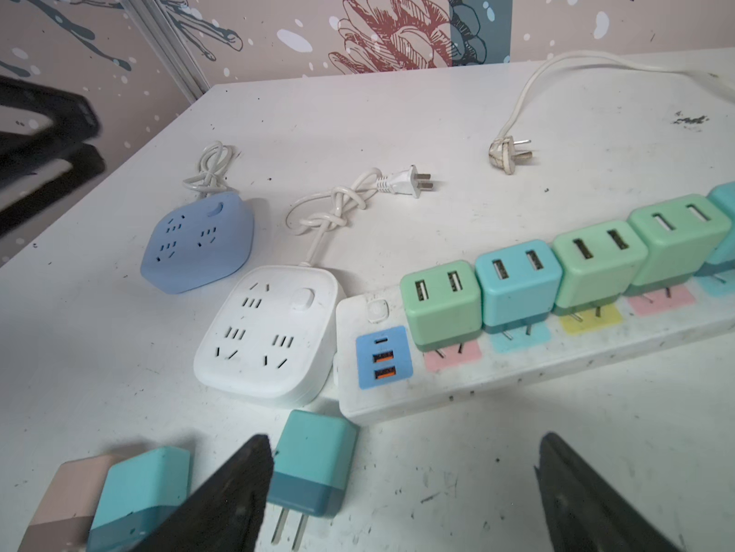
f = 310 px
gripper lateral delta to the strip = right: 5.0 centimetres
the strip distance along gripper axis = 6.9 centimetres
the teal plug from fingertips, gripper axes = left: 5.1 centimetres / down: 8.0 centimetres / forward: 5.0 centimetres
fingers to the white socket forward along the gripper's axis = 11.9 centimetres
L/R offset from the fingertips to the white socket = left: 9.4 centimetres
